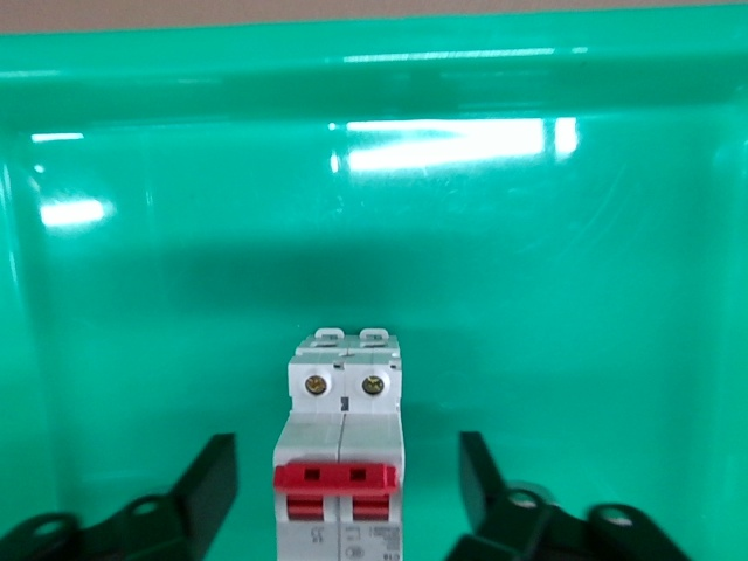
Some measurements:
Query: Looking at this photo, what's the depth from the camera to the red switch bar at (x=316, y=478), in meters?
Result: approximately 0.122 m
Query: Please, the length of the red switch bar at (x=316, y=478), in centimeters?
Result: approximately 3.3 cm
